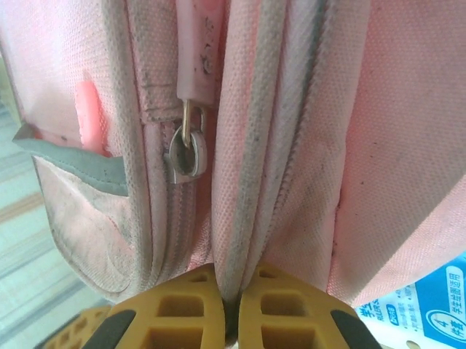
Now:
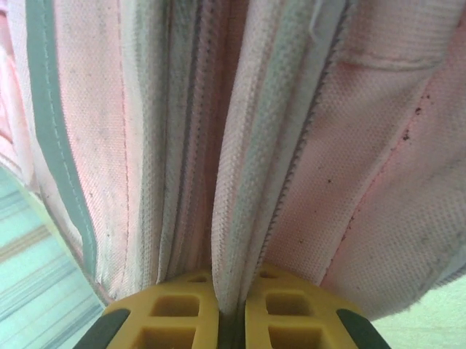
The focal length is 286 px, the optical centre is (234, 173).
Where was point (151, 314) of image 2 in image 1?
on the gripper
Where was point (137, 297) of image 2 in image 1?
on the gripper
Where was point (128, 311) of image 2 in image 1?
on the gripper
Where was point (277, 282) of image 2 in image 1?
on the gripper
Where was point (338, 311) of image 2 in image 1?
on the gripper
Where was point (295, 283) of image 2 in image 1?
on the gripper
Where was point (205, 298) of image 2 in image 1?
on the gripper
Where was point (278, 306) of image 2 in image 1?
on the gripper
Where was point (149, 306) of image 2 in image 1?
on the gripper
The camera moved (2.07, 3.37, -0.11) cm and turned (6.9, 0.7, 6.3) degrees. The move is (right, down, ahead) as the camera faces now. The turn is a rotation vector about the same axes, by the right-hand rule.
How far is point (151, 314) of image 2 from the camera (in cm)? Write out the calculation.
Same point in image 1: it moves with the camera, so can't triangulate
Depth by eye ≈ 6.2 cm
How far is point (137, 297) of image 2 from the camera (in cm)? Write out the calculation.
Same point in image 1: it moves with the camera, so can't triangulate
Depth by eye ≈ 6.9 cm
